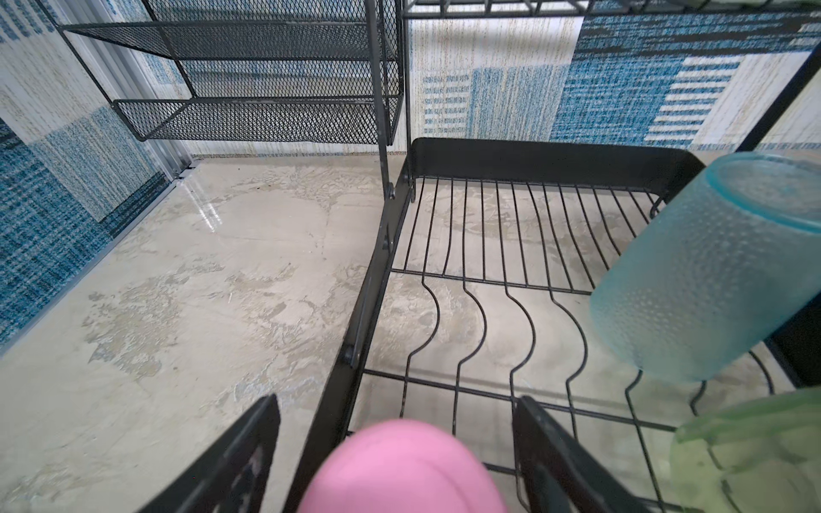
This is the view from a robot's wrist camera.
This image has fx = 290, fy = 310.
**If one person said the opaque pink cup @ <400, 467> is left of the frosted teal dimpled tumbler @ <716, 273> and another said the frosted teal dimpled tumbler @ <716, 273> is left of the opaque pink cup @ <400, 467>, which claim would be wrong, the second claim or the first claim?
A) the first claim
B) the second claim**
B

**A curtain is lowered over the photo from its top edge. Which of the frosted teal dimpled tumbler @ <716, 273> or the opaque pink cup @ <400, 467> gets covered first?
A) the frosted teal dimpled tumbler
B) the opaque pink cup**
A

**In the camera's view, which direction should the gripper travel to reach the frosted teal dimpled tumbler @ <716, 273>, left or right?
A) right
B) left**
A

**If a lamp at the camera lit two equally pale objects, which would get less light, the opaque pink cup @ <400, 467> or the frosted teal dimpled tumbler @ <716, 273>?
A) the frosted teal dimpled tumbler
B) the opaque pink cup**
A

**A gripper starting at the camera moves straight at a fixed speed. Which of the opaque pink cup @ <400, 467> or the frosted teal dimpled tumbler @ <716, 273> takes less time to reach?
A) the opaque pink cup
B) the frosted teal dimpled tumbler**
A

**Plotting raw top-origin pixel (x, y) centers on a standard y-up chart, which point sits nearer the chart's bottom, the frosted teal dimpled tumbler @ <716, 273> or the opaque pink cup @ <400, 467>?
A) the frosted teal dimpled tumbler
B) the opaque pink cup**
A

